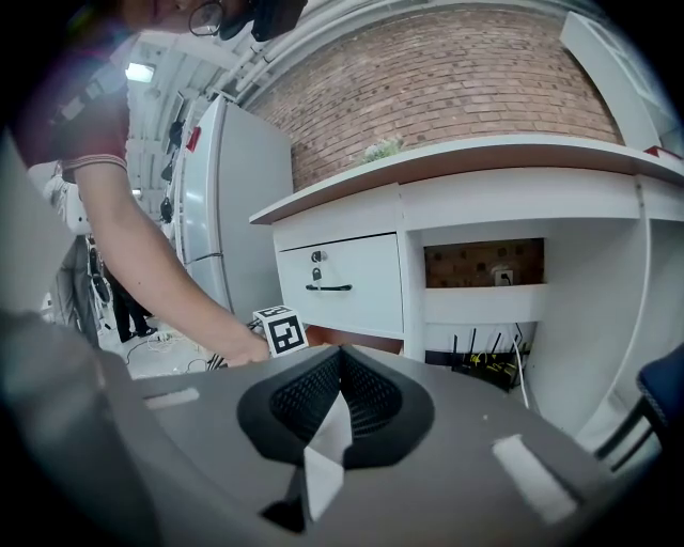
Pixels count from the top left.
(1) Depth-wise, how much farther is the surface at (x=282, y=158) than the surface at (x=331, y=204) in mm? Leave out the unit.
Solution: 578
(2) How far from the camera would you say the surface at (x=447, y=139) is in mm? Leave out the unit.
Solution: 551
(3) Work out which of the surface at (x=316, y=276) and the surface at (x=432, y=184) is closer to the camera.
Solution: surface at (x=432, y=184)
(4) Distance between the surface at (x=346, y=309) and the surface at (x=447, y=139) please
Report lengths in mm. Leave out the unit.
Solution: 876
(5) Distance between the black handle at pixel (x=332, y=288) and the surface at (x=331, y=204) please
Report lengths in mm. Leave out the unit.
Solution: 165
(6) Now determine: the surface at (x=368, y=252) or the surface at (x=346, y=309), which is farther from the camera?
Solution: surface at (x=346, y=309)
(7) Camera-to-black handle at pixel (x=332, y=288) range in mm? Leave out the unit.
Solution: 314
